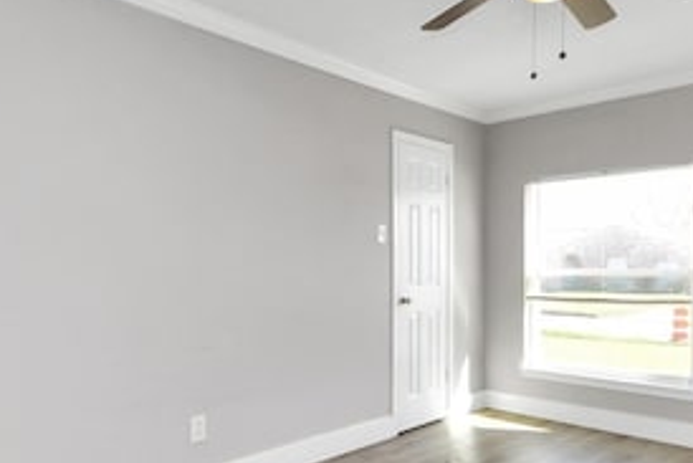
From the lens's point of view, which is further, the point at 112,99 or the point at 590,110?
the point at 590,110

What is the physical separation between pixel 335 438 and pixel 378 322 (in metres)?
0.87

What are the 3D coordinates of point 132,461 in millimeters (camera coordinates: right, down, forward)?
(-1044, 1132, 2995)

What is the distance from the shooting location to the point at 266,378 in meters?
3.67

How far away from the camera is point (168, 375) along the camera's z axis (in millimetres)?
3165

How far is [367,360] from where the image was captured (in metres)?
4.36

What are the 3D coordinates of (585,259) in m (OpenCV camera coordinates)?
(1.92, 0.24, 5.04)

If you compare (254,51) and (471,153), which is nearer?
(254,51)

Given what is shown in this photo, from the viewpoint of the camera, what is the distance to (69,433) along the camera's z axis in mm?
2779

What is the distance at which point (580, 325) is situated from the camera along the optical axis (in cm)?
504

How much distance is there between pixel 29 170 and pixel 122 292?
2.28 ft

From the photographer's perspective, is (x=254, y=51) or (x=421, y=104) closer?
(x=254, y=51)

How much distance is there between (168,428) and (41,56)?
1.86 metres

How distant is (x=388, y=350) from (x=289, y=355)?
968 millimetres

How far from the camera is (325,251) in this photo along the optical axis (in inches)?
161

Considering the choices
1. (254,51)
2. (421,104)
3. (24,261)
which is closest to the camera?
(24,261)

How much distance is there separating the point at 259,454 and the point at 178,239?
135cm

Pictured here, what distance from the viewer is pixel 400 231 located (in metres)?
4.69

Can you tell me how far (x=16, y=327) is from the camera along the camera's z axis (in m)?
2.64

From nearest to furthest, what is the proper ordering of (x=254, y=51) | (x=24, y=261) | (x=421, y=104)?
(x=24, y=261) → (x=254, y=51) → (x=421, y=104)

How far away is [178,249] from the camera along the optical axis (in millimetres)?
3252

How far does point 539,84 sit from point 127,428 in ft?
12.2

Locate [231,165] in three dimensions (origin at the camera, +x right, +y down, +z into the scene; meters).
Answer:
(-0.65, -0.36, 3.53)
